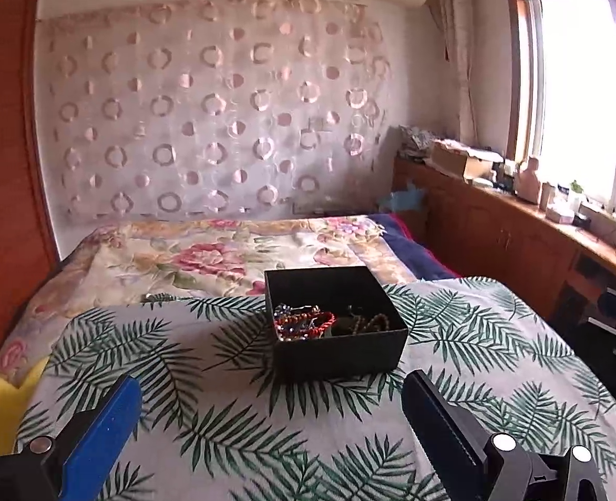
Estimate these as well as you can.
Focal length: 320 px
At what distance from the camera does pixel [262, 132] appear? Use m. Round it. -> 2.0 metres
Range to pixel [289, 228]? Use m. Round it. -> 1.5 metres
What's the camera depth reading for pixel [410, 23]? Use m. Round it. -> 1.9 metres
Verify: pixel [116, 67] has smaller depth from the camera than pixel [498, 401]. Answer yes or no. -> no
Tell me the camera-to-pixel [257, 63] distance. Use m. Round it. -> 1.8 metres
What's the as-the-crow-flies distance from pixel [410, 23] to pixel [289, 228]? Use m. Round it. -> 1.9 metres
